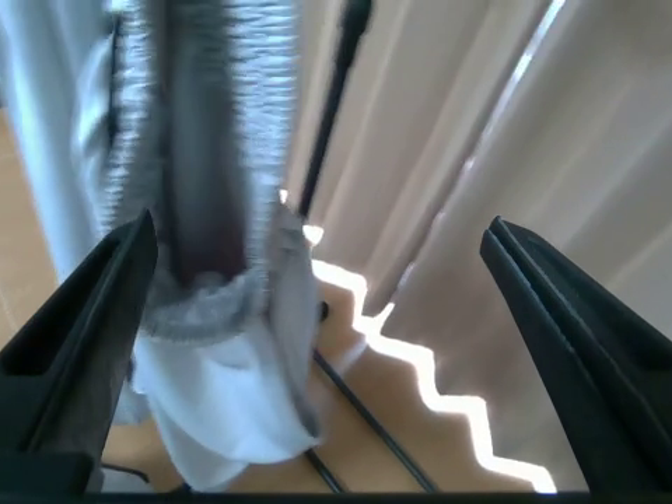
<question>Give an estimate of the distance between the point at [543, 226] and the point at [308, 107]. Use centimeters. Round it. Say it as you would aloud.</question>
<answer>fifty-one centimetres</answer>
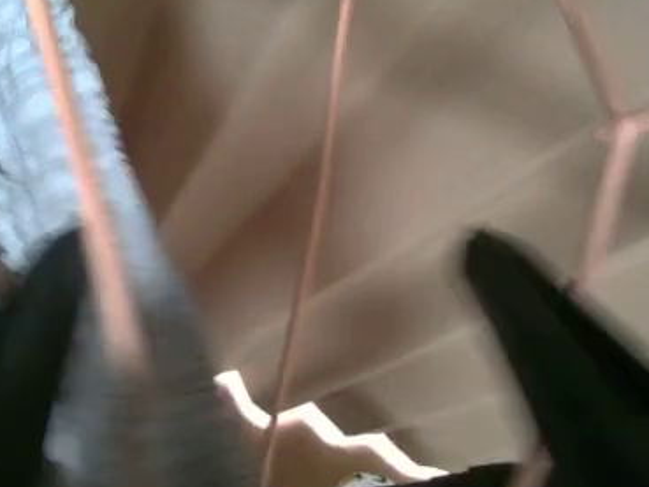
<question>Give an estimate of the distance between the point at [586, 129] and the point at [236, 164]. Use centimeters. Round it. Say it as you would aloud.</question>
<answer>thirty centimetres</answer>
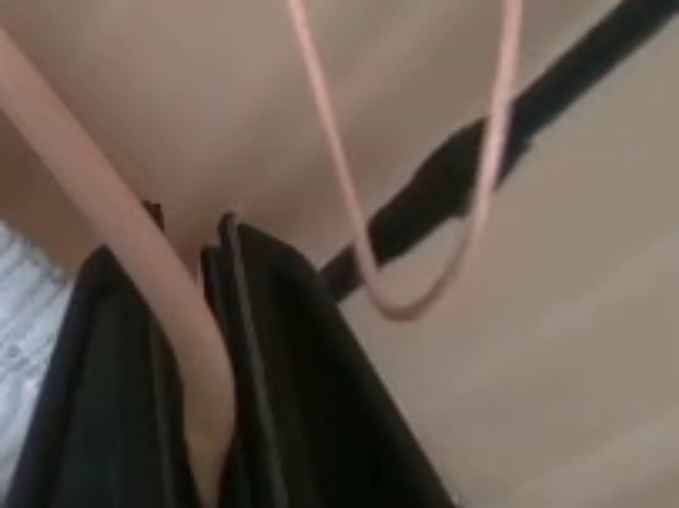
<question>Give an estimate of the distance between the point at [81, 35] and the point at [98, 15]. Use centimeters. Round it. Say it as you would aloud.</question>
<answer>three centimetres</answer>
